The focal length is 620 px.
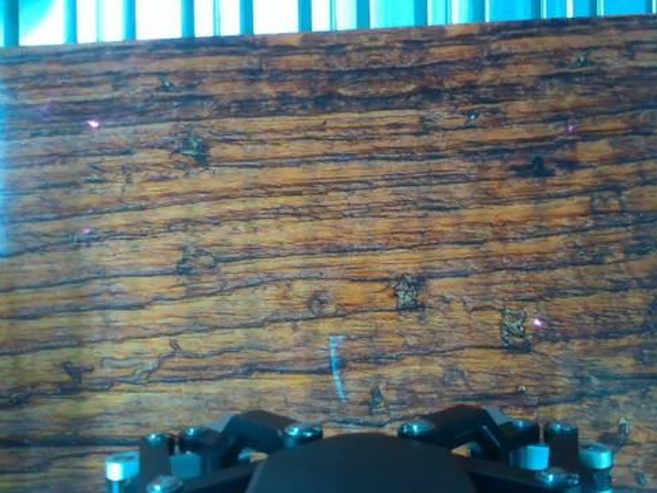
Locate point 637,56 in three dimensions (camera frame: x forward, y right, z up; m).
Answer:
(0.412, 0.212, 0.130)

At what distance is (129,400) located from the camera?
17.04 inches

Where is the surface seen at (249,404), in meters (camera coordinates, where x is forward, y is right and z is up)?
(0.429, -0.053, -0.108)

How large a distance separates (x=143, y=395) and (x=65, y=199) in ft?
0.468

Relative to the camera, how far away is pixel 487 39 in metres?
0.418

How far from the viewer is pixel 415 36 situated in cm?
42.1

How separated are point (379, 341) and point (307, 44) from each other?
0.687ft

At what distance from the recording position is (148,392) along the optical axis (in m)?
0.432

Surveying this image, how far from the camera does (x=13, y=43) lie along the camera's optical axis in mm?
436

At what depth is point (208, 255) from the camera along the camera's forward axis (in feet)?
1.410

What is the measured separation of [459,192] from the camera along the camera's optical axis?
420mm

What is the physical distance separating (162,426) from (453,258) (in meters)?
0.229

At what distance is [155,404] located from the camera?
432 mm

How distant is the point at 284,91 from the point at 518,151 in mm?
166

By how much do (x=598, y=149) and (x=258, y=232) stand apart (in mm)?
241

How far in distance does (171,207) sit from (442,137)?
0.191 meters

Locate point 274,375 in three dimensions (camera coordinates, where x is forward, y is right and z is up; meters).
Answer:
(0.428, -0.037, -0.088)

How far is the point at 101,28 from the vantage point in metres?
0.434
